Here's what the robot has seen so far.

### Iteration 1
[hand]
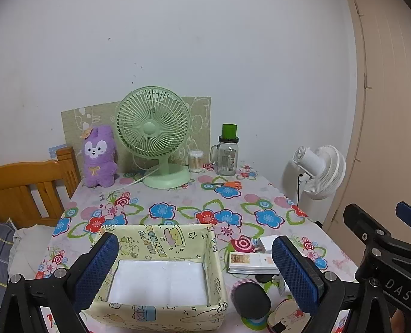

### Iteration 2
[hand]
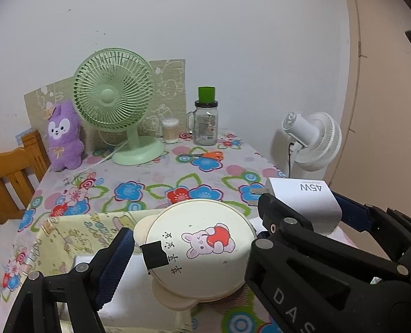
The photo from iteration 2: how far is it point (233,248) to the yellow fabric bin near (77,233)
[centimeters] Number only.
22.1
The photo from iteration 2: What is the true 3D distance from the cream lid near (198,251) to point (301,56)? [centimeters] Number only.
95.5
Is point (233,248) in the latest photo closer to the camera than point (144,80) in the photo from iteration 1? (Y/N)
Y
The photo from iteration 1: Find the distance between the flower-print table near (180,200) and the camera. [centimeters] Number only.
53.2
